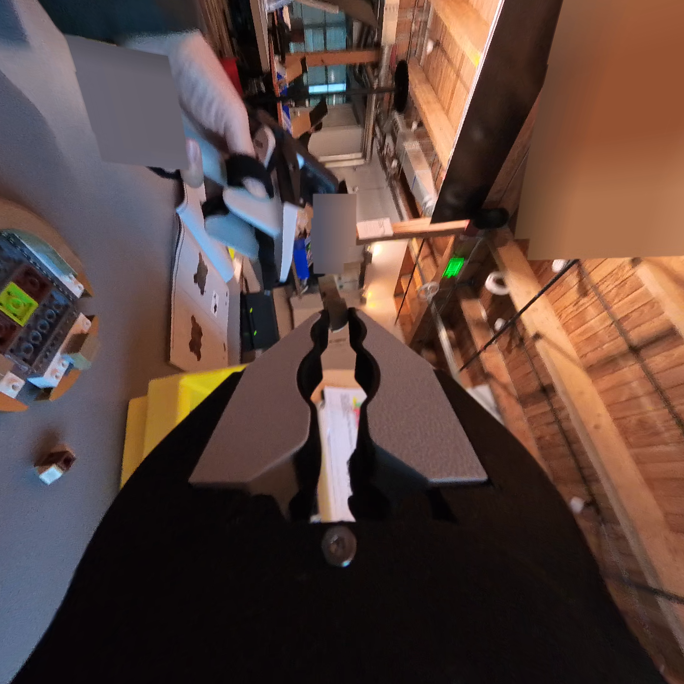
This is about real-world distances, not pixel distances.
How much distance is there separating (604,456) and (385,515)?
11.154 ft

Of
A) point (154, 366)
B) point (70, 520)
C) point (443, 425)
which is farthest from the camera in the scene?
point (154, 366)

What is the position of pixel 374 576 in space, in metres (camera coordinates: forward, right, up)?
(0.047, 0.005, -0.037)

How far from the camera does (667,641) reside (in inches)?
98.40

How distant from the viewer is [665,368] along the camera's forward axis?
226.9cm

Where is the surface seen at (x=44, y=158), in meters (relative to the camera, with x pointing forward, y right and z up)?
(0.189, -0.188, 0.116)

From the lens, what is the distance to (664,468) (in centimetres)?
236.7

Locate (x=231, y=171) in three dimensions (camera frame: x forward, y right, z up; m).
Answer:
(0.228, -0.085, 0.130)

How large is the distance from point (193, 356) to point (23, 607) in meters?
0.244

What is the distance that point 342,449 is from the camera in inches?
19.79

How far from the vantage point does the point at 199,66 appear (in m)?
0.205

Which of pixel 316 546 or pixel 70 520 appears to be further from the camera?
pixel 70 520

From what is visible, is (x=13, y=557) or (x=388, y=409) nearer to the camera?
(x=388, y=409)

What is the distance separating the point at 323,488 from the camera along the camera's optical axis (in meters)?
0.459

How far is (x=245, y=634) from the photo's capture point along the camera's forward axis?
1.64 inches

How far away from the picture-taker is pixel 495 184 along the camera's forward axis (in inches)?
129.67

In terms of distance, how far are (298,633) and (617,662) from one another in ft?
0.143

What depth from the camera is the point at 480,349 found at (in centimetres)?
415.8

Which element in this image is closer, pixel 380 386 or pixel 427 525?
pixel 427 525

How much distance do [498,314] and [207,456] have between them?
15.957 ft

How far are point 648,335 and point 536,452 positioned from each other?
212.5 centimetres

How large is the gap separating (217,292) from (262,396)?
42.9 centimetres

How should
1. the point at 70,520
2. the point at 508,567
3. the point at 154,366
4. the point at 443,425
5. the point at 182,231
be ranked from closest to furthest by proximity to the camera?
the point at 508,567 → the point at 443,425 → the point at 70,520 → the point at 154,366 → the point at 182,231
